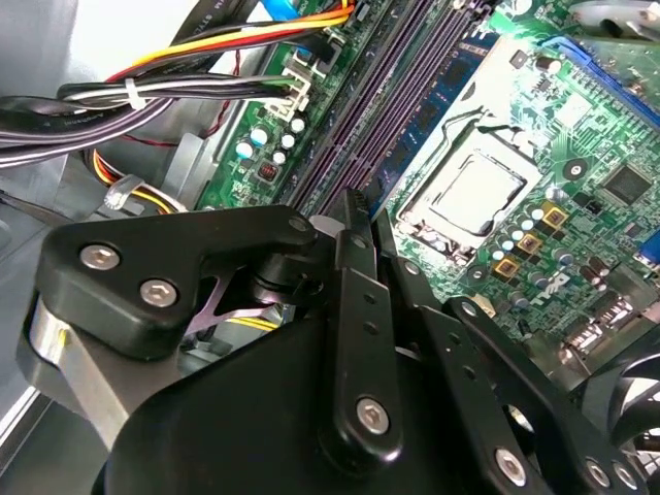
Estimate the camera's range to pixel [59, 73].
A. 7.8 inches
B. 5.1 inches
A
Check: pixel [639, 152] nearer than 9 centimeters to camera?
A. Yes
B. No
B
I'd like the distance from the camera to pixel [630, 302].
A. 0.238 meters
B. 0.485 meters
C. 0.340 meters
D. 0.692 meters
A
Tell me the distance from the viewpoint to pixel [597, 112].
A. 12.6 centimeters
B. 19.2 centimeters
B
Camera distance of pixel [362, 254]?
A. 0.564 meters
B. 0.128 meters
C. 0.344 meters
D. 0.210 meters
B
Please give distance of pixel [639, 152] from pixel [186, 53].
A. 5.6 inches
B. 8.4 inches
B
